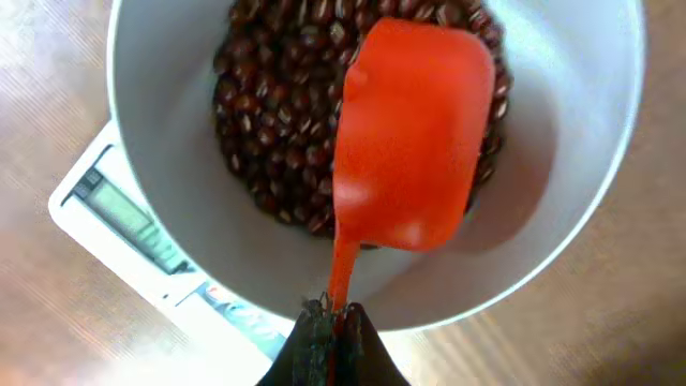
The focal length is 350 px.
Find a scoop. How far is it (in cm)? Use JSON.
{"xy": [418, 89], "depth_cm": 8.7}
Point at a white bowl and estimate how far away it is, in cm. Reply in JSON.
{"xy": [453, 287], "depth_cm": 11.4}
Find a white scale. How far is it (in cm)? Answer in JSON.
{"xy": [101, 212], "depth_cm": 16.5}
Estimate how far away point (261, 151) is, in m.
0.14
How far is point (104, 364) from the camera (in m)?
0.22
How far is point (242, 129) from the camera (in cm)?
13.6
